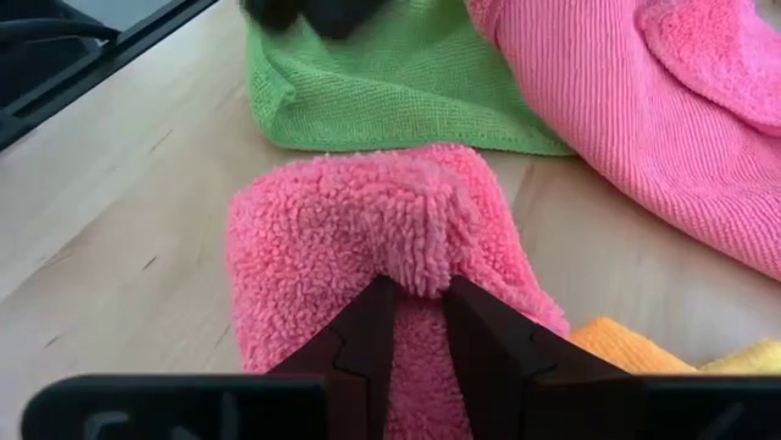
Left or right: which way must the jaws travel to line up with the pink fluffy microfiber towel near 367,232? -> Left.
